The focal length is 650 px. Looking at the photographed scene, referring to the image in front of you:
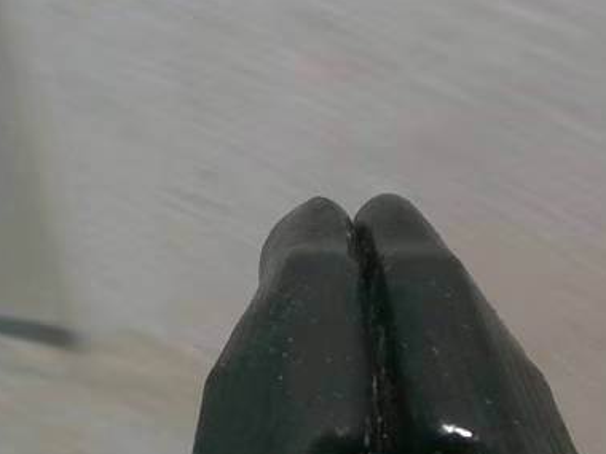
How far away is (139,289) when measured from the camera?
20.1cm

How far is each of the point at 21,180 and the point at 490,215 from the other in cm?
13.8

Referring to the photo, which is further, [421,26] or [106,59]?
[106,59]

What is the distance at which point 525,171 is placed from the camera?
0.480 feet

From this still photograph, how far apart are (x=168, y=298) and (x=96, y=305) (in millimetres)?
28

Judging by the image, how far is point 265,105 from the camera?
0.529 ft

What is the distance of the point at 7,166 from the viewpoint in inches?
7.72

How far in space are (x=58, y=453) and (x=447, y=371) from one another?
0.23m

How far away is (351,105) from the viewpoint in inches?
6.05

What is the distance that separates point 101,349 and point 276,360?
17.2 cm

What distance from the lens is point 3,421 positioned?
256mm

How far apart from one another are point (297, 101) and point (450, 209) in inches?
1.79

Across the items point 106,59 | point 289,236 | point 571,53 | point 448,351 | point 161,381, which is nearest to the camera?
point 448,351

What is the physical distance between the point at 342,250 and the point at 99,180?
129 mm

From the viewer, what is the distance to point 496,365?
0.06 m

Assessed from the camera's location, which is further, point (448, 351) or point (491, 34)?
point (491, 34)

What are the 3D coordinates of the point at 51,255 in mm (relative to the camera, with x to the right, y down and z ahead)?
(-80, 9, 207)

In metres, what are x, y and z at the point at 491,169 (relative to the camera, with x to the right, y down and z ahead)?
(0.043, -0.013, 0.149)

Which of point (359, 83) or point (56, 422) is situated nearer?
point (359, 83)

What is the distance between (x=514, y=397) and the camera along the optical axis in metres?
0.06

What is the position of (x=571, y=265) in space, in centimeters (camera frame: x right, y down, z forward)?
(6.3, 0.9, 15.2)

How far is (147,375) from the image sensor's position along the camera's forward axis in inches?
8.51

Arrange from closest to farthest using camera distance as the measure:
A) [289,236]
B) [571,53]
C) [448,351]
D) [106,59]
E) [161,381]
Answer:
[448,351] → [289,236] → [571,53] → [106,59] → [161,381]
